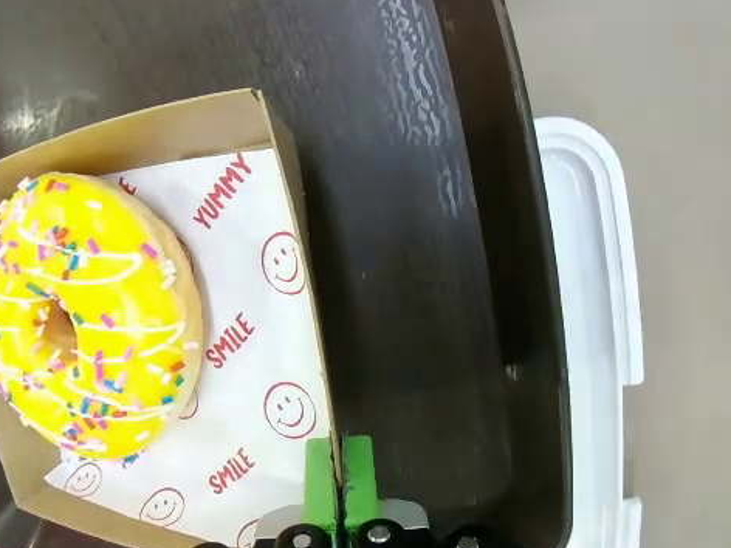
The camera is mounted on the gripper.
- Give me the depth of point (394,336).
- About 0.173 metres
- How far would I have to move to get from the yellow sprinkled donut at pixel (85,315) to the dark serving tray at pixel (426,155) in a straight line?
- About 0.109 metres
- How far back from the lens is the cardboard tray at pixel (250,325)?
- About 0.166 metres
